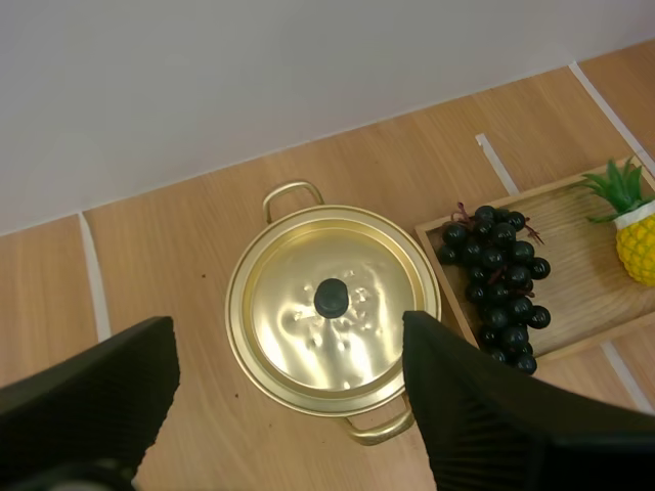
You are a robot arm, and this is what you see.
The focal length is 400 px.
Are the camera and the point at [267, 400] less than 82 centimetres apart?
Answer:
yes
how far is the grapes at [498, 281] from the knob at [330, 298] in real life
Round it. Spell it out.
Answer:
seventeen centimetres
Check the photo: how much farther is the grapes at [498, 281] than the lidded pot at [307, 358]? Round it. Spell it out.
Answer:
five centimetres
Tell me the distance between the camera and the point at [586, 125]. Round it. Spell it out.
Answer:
forty-seven centimetres
